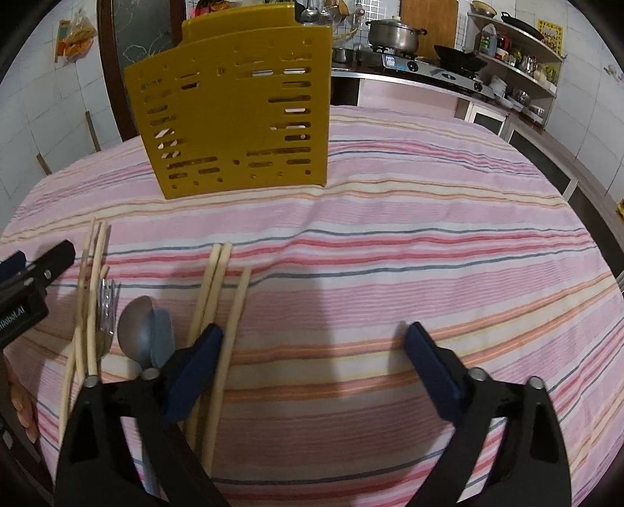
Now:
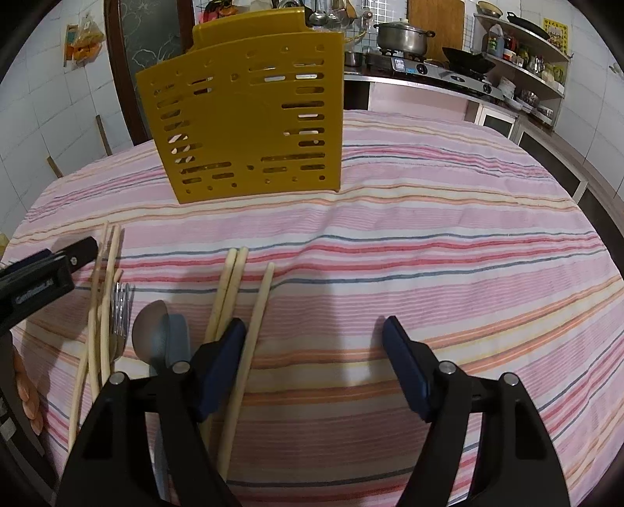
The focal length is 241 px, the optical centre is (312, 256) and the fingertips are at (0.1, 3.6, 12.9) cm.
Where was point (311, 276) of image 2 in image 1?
[295, 270]
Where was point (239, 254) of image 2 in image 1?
[223, 249]
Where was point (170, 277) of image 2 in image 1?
[156, 272]
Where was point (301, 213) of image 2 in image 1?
[286, 207]
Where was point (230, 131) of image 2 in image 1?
[212, 125]
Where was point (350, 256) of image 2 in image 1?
[335, 250]
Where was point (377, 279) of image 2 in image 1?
[362, 272]
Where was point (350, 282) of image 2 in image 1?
[335, 275]
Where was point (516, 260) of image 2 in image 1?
[505, 255]
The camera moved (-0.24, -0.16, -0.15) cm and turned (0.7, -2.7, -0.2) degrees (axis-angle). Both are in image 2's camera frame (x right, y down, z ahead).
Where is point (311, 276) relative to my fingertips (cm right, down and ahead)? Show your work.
In image 1: (295, 270)
Lens distortion: small
Without the rotation = (295, 270) rotated by (-0.7, 2.7, 0.2) degrees = (306, 273)
Shift in x = 306 - 311 = -5 px, too small to triangulate
Depth by eye ~ 13.6 cm
Right of the camera = (x - centre x) * depth / focal length = (311 - 312) * 13.6 / 241 = -0.1 cm
Down from the camera = (y - centre y) * depth / focal length = (276 - 256) * 13.6 / 241 = 1.1 cm
Offset = (right, down, depth) - fingertips = (-0.1, 1.1, 13.6) - (0.1, 3.6, 12.9) = (-0.2, -2.5, 0.7) cm
Between the fingers? no
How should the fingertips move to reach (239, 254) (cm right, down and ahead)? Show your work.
In image 1: (223, 249)
Lens distortion: small
Without the rotation = (223, 249) rotated by (-0.7, 2.7, 0.2) degrees = (236, 252)
Shift in x = 236 - 239 = -3 px, too small to triangulate
Depth by eye ~ 14.7 cm
Right of the camera = (x - centre x) * depth / focal length = (239 - 312) * 14.7 / 241 = -4.5 cm
Down from the camera = (y - centre y) * depth / focal length = (254 - 256) * 14.7 / 241 = -0.1 cm
Offset = (right, down, depth) - fingertips = (-4.5, -0.1, 14.7) - (0.1, 3.6, 12.9) = (-4.6, -3.7, 1.8) cm
Between the fingers? no
